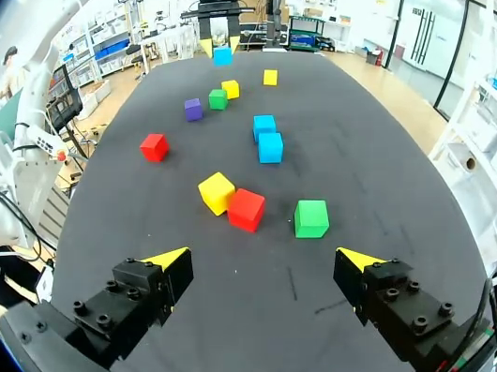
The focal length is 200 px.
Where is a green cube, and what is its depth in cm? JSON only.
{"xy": [311, 218], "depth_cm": 19.0}
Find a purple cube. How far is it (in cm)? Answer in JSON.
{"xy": [194, 113], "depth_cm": 32.6}
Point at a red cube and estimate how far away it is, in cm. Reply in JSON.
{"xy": [155, 146], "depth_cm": 24.8}
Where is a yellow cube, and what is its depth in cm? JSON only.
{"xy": [218, 190], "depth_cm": 20.4}
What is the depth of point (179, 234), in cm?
20.1
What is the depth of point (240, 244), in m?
0.200
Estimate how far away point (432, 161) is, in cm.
118.2
